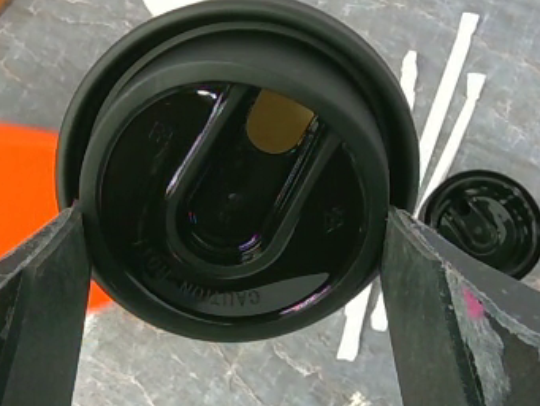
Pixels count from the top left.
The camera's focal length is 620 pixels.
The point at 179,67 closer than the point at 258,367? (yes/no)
Yes.

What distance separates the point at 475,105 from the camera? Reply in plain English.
That's 54.7 centimeters.

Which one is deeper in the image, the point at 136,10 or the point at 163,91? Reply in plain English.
That would be the point at 136,10.

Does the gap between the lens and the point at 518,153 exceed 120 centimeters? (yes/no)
No.

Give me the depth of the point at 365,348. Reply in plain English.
It's 52.5 centimeters away.

